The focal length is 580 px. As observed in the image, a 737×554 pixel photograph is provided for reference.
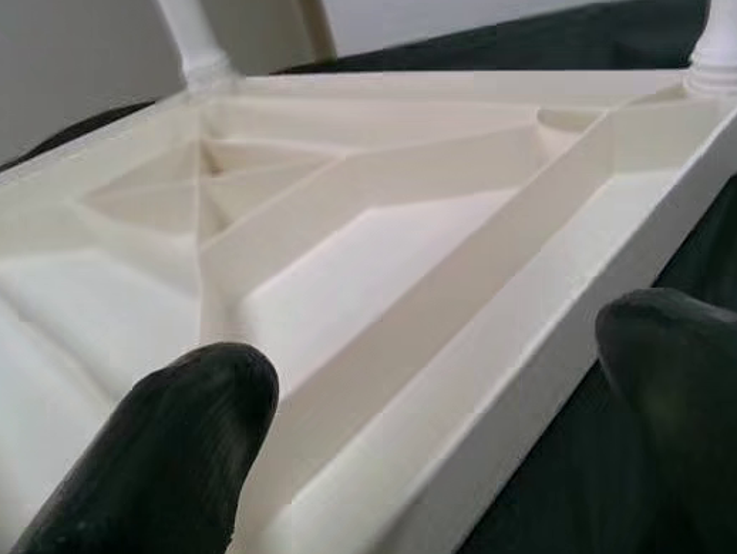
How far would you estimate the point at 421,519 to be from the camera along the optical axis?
12.3 centimetres

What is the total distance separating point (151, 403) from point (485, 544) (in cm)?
9.4

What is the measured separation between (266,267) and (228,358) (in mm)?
157

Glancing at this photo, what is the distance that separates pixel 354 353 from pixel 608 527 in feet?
0.24

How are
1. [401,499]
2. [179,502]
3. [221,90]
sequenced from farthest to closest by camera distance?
1. [221,90]
2. [401,499]
3. [179,502]

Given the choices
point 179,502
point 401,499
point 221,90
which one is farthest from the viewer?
point 221,90

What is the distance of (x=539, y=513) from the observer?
0.454 ft

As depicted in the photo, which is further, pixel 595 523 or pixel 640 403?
pixel 595 523

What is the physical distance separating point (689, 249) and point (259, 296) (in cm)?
15.9

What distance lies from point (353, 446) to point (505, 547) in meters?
0.04

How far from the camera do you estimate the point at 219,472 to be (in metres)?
0.08

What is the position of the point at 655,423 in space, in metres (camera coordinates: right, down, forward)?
(0.043, 0.022, 0.085)

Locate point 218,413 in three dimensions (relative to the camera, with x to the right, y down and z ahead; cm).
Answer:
(-2.0, 1.9, 7.9)

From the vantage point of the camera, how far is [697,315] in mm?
78

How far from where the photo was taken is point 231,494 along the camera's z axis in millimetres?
81

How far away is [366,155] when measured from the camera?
10.50 inches

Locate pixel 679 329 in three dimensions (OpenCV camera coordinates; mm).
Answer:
(43, 7, 79)

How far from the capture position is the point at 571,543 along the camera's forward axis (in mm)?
132

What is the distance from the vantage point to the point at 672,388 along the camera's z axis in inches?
3.12

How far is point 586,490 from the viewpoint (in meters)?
0.14

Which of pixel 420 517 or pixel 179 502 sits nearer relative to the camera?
pixel 179 502

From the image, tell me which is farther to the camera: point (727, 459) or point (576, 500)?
point (576, 500)
